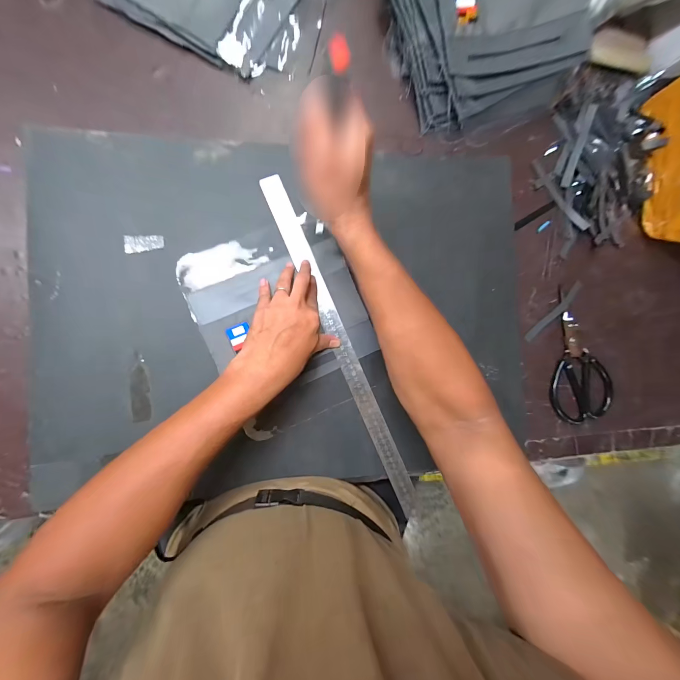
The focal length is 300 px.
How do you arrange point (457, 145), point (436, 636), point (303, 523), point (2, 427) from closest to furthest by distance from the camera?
point (436, 636)
point (303, 523)
point (2, 427)
point (457, 145)

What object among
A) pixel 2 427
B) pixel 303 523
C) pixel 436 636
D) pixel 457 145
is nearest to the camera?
pixel 436 636

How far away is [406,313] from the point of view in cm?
31.5

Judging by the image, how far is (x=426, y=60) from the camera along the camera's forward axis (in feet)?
1.37

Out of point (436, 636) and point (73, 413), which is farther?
point (73, 413)

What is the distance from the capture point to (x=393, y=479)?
16.99 inches

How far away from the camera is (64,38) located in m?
0.38

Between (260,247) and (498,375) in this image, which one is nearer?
(260,247)

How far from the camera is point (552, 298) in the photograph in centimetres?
48.0

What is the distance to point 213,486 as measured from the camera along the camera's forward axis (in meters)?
0.39

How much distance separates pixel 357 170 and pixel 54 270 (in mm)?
394

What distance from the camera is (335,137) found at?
27.6cm

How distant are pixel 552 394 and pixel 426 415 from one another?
288mm

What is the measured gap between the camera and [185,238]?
0.40 metres

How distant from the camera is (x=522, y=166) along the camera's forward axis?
1.603ft

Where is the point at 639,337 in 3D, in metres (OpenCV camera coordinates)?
(0.527, -0.005, 0.522)

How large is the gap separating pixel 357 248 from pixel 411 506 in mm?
371

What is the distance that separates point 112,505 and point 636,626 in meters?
0.37

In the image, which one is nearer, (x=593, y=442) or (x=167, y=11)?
(x=167, y=11)

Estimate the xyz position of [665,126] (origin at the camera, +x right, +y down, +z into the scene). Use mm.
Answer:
(523, -343, 475)

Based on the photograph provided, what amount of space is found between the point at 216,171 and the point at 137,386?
1.006ft

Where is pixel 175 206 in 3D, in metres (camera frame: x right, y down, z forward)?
(-0.220, -0.179, 0.397)

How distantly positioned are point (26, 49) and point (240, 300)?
409 millimetres
